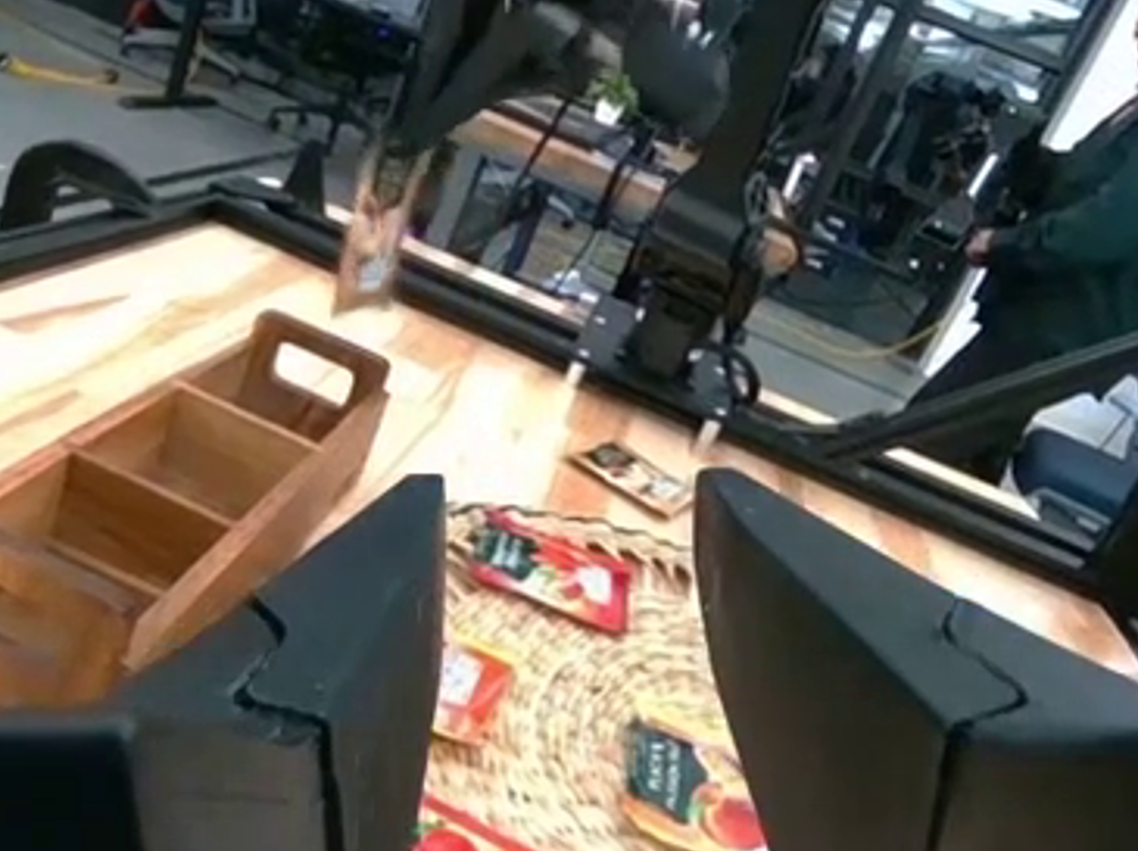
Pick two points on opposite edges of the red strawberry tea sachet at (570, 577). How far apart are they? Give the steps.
True size ≈ 8.0 cm
Endpoints: (468, 538), (628, 600)
Size in pixels = √((628 − 468)² + (600 − 538)²) = 172 px
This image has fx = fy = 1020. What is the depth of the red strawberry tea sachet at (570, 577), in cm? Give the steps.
Distance from the camera = focal length × true size / size in pixels = 1020 × 8.0 / 172 = 47.4 cm
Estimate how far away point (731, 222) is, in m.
0.688
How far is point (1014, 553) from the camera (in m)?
0.749
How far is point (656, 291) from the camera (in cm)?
75.0
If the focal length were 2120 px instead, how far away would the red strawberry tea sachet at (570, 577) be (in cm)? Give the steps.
Distance from the camera = focal length × true size / size in pixels = 2120 × 8.0 / 172 = 98.6 cm
